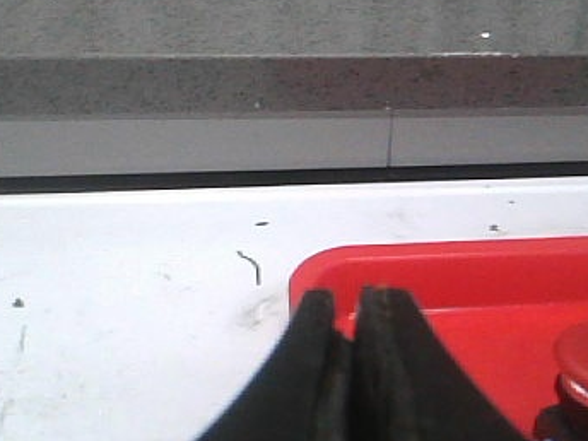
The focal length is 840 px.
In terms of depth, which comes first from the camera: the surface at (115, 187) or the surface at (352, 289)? surface at (352, 289)
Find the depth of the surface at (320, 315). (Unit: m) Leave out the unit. 0.114
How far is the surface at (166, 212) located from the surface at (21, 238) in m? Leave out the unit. 0.085
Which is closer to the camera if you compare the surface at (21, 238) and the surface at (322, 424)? surface at (322, 424)
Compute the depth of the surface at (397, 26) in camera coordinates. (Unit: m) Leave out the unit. 0.558
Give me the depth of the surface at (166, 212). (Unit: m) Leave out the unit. 0.540
